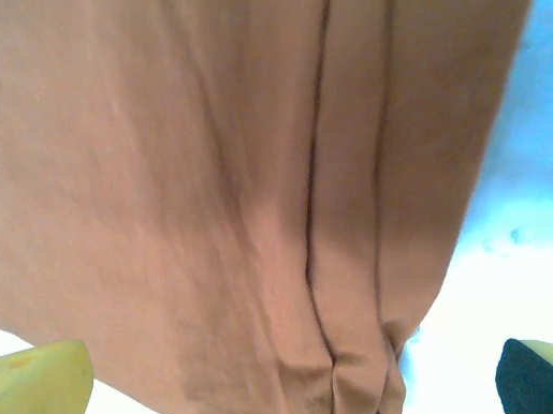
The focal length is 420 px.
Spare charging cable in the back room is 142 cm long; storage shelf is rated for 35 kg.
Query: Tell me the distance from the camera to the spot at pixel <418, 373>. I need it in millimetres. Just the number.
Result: 173
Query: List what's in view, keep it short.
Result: Brown cloth, pale surface, gripper fingertips
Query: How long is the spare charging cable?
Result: The spare charging cable is 142 cm long.
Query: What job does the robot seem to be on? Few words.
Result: Handling or folding fabric
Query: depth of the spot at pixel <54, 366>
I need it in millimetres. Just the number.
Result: 83
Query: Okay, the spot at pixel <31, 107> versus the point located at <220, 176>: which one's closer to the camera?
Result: point located at <220, 176>
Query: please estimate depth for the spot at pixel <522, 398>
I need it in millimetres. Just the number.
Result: 84
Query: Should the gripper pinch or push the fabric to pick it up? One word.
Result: Pinch
